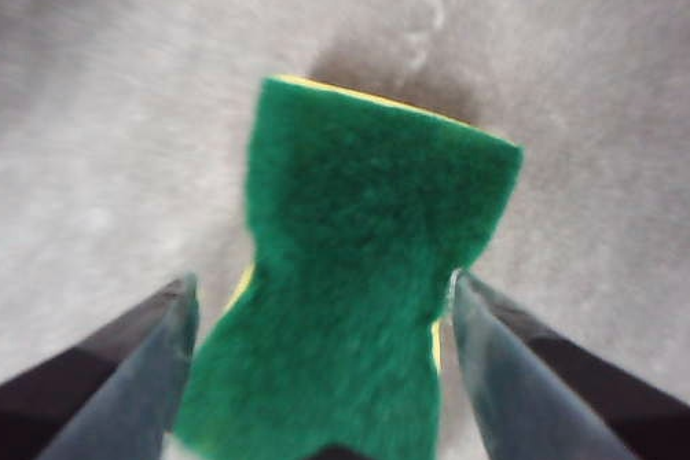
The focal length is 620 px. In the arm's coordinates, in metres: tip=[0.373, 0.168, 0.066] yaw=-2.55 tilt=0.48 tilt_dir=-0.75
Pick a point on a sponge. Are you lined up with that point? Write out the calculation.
Sponge: pixel (375, 195)
Where the gripper would land: (334, 281)
Error right in the image ~ 0.010 m
Error up in the image ~ 0.021 m
Image right, in the arm's axes = (cos(yaw), sin(yaw)) = (cos(-2.55), sin(-2.55)) = (-0.830, -0.558)
Image up, in the arm's axes = (-sin(yaw), cos(yaw)) = (0.558, -0.830)
Move = error right * image right + error up * image up = 0.010 * (-0.830, -0.558) + 0.021 * (0.558, -0.830) = (0.003, -0.023) m
Target = tip + move = (0.373, 0.168) + (0.003, -0.023) = (0.376, 0.145) m
Length of the move = sqrt(0.003**2 + (-0.023)**2) = 0.023 m
Lined up (within 0.02 m)? 0.023 >= 0.02, so no
